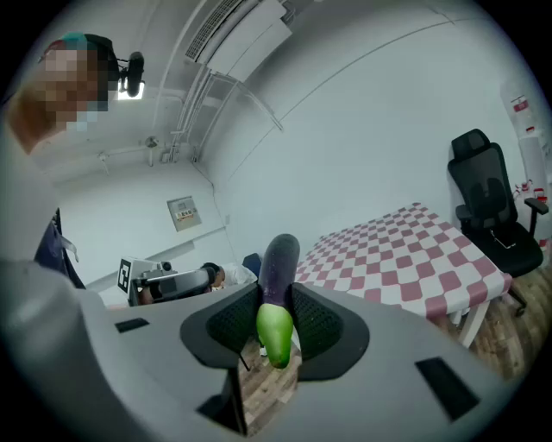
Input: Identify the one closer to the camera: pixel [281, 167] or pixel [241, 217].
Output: Pixel [281, 167]
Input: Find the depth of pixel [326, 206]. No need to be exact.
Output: About 1.08 m
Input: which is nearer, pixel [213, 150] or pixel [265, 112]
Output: Pixel [265, 112]
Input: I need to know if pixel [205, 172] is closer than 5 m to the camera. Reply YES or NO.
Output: YES
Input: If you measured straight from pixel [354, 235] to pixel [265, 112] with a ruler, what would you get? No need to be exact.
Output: About 1.36 m
